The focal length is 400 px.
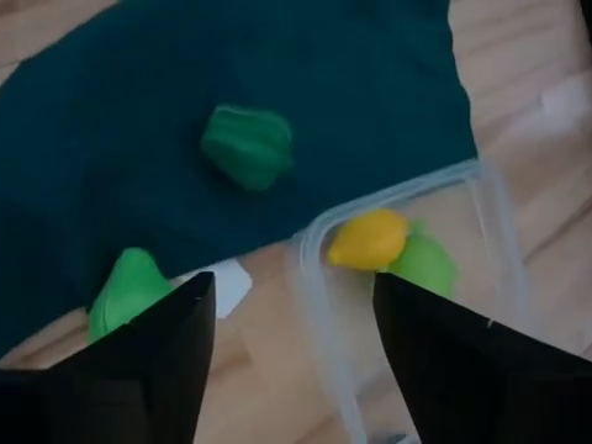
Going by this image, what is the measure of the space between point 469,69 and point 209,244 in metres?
0.30

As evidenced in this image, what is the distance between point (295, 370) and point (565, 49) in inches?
18.08

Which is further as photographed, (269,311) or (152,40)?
(269,311)

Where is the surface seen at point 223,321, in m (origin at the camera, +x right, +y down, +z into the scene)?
(-0.047, 0.065, 0.257)

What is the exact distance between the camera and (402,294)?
9.3 cm

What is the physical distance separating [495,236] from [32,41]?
39.9 cm

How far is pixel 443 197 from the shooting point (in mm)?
362

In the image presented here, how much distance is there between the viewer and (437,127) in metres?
0.36

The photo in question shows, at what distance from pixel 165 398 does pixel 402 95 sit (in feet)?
1.06

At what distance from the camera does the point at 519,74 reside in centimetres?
42.6

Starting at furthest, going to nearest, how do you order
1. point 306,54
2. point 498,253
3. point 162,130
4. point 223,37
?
point 498,253 → point 306,54 → point 223,37 → point 162,130

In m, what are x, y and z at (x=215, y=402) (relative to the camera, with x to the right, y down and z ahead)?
(-0.052, 0.116, 0.252)

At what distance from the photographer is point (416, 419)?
88 mm

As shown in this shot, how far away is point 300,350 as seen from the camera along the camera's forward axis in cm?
28.4

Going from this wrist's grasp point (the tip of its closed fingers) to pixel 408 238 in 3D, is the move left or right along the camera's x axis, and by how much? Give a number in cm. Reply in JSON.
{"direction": "right", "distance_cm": 8.1}

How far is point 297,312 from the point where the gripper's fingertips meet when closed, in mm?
181

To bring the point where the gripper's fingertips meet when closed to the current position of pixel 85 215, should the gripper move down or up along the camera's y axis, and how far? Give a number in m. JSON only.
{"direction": "up", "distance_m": 0.024}

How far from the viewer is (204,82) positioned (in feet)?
0.81

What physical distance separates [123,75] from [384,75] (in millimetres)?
207

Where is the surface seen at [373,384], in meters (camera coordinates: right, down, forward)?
(0.059, 0.127, 0.316)

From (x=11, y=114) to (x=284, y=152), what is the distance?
0.467 ft

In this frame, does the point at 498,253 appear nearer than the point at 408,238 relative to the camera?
No

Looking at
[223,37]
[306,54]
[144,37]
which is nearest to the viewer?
[144,37]

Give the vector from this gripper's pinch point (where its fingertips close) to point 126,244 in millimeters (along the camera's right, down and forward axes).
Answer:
(-97, -7, 110)

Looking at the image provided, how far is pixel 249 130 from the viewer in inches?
9.12

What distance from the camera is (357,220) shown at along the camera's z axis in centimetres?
27.7
